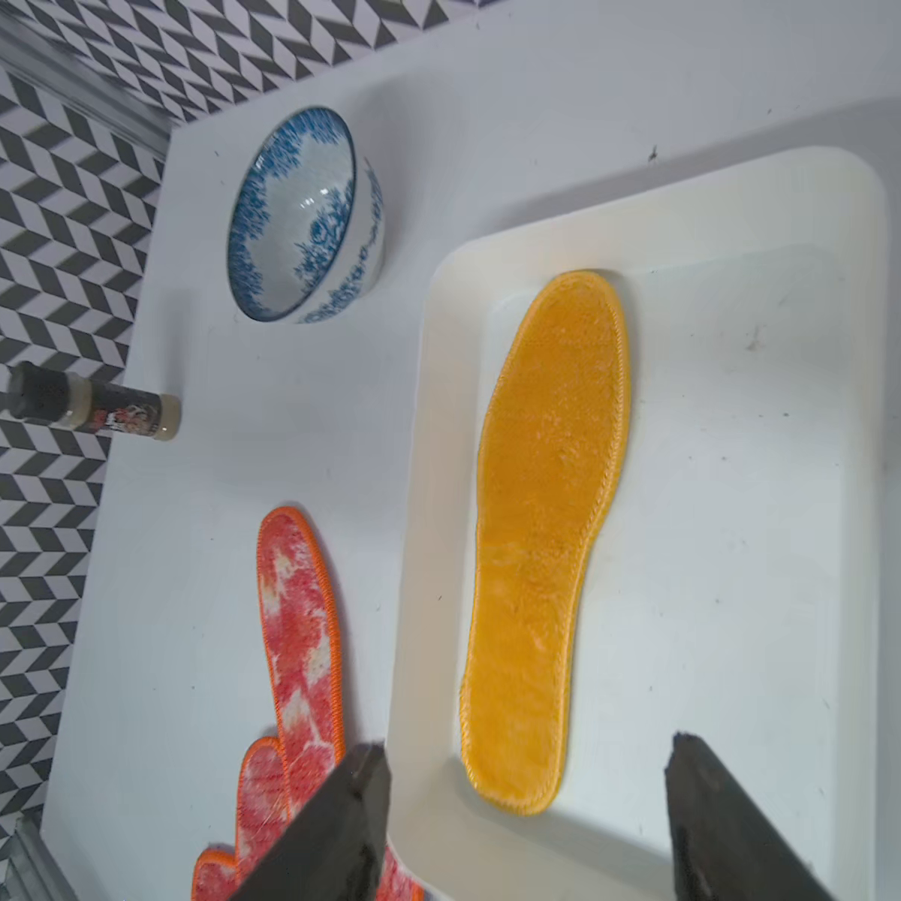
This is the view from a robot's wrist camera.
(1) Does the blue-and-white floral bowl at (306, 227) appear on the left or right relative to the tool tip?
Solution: left
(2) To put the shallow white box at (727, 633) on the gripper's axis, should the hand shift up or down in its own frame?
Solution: down
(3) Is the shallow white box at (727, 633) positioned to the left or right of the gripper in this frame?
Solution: right
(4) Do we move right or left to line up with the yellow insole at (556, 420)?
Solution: right
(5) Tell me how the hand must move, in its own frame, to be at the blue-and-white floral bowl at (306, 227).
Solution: left by 130 mm, up by 73 mm, forward by 324 mm
